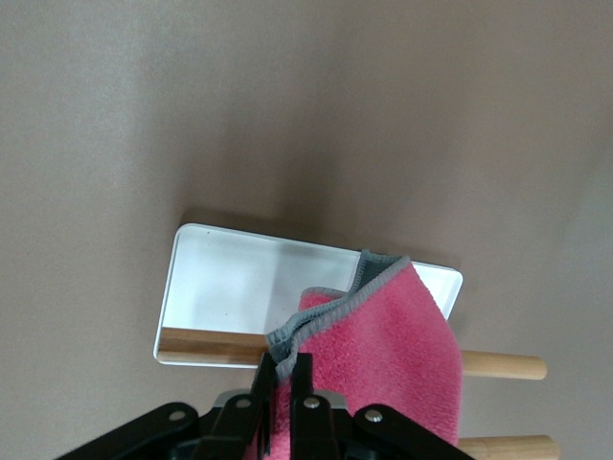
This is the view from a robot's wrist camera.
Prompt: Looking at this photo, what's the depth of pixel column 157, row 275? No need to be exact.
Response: 253 millimeters

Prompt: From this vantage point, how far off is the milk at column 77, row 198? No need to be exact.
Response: Not found

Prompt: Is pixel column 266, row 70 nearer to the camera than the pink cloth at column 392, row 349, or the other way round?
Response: The pink cloth at column 392, row 349

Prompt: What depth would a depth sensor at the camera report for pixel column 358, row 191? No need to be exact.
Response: 277 millimeters

